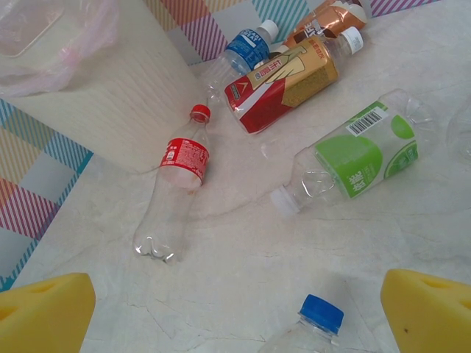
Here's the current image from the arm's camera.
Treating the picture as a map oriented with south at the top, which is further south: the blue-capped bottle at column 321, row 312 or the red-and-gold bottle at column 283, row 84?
the red-and-gold bottle
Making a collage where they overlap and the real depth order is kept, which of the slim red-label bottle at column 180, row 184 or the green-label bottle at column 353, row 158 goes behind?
the slim red-label bottle
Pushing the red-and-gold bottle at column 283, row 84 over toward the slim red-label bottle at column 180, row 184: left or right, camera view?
left
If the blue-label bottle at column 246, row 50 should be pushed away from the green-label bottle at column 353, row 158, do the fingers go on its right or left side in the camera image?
right
